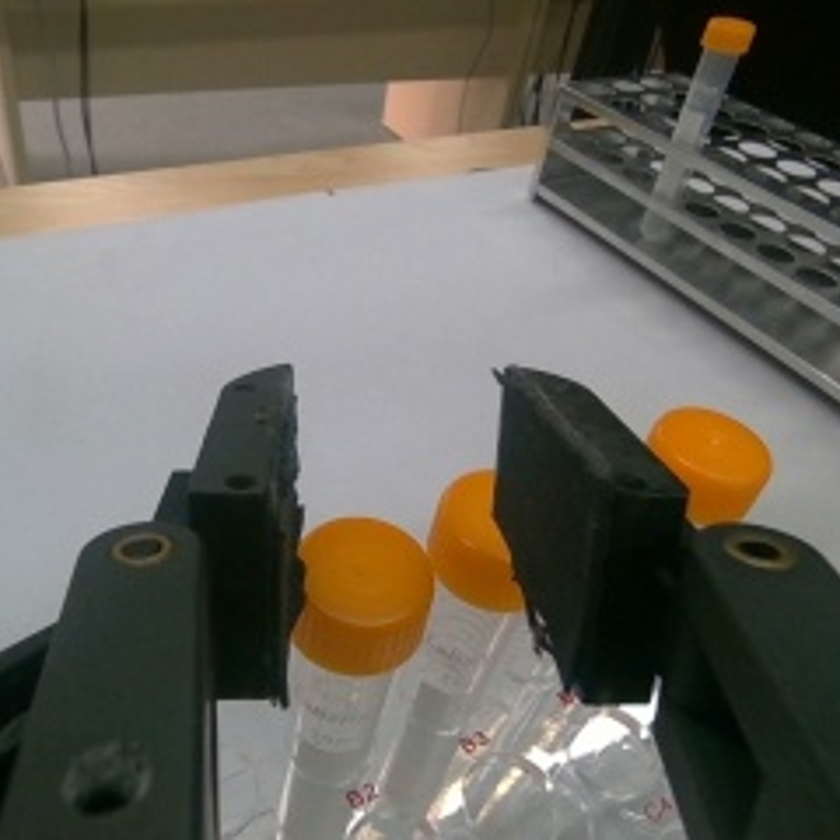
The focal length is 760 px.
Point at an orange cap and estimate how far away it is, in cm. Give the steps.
Location: (369, 582)
Edge pixels: (361, 674), (368, 520)
Size in pixels = sqrt((368 - 361)**2 + (674 - 520)**2) = 154 px
True size ~ 2.1 cm
Distance = focal length * true size / size in pixels = 760 * 2.1 / 154 = 10.4 cm
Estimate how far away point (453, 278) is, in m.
0.409
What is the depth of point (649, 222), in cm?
41.9
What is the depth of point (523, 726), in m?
0.149
